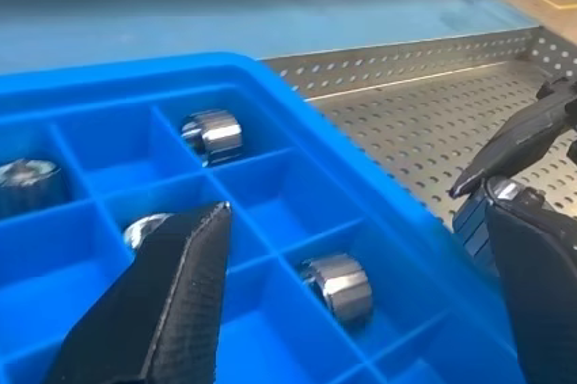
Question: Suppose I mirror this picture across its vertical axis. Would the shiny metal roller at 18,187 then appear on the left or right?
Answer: right

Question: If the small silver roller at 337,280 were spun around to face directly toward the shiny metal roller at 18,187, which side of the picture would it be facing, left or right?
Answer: left

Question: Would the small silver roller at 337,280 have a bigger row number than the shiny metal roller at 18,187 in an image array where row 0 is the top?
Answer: yes

